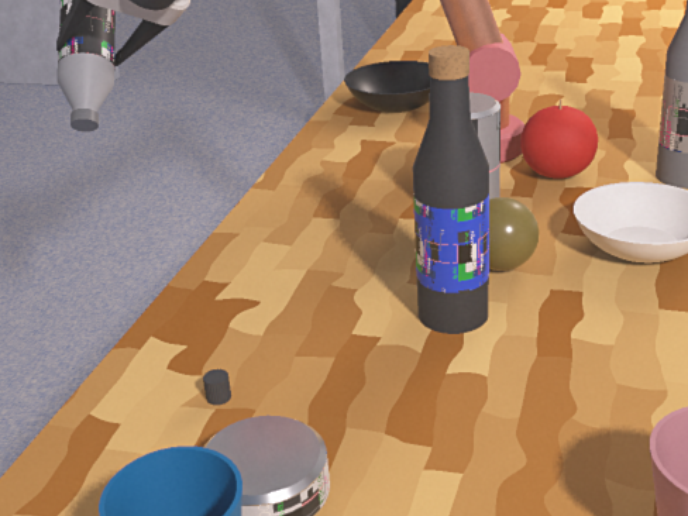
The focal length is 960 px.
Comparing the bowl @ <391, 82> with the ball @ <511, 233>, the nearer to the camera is the ball.
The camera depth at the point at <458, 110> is 71.1 centimeters.
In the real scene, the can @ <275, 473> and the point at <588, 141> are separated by 55.5 centimeters, point to point.
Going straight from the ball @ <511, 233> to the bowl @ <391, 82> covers 53.1 centimeters.
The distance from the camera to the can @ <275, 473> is 60.7 centimeters.
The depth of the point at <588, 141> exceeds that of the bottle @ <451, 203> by 26.5 centimeters.
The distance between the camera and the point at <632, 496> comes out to 61.6 centimeters.
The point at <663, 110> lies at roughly 98.2 centimeters from the camera.
